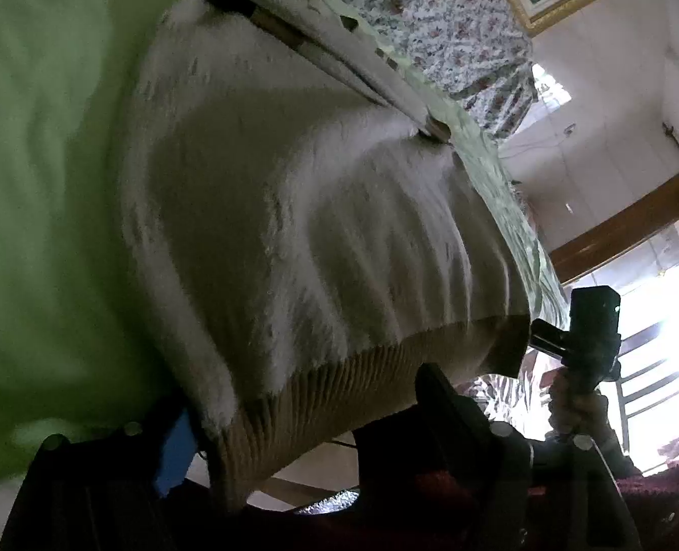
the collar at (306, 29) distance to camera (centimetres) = 23
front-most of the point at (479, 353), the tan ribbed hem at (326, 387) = tan ribbed hem at (326, 387)
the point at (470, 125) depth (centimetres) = 79
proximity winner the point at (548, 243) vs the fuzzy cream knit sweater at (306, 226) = fuzzy cream knit sweater at (306, 226)
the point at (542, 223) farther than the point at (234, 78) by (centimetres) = 168
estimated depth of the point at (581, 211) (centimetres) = 164
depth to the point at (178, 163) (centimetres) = 11
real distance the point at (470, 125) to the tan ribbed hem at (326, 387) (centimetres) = 91
